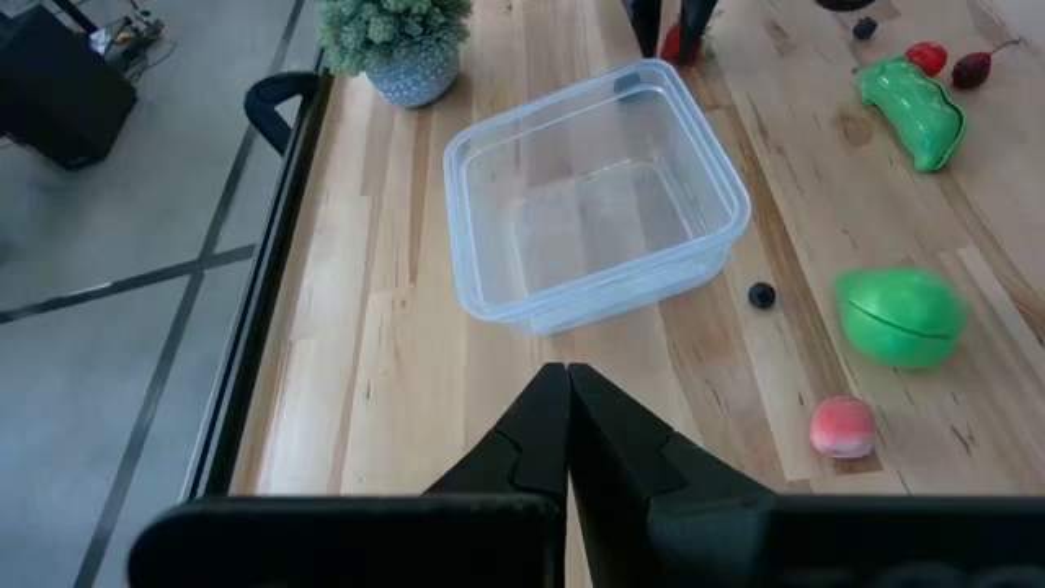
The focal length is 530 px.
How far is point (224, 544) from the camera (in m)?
0.035
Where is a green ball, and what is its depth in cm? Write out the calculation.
Position in the image: (902, 307)
Edges: (900, 268), (900, 366)
Apparent span = 366 - 268 = 98 px
True span ~ 4.7 cm
Depth = focal length * true span / apparent span = 530 * 4.7 / 98 = 25.4 cm
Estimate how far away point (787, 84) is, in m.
0.390
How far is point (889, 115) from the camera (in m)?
0.334
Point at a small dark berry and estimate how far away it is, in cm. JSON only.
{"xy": [760, 294], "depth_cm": 30.7}
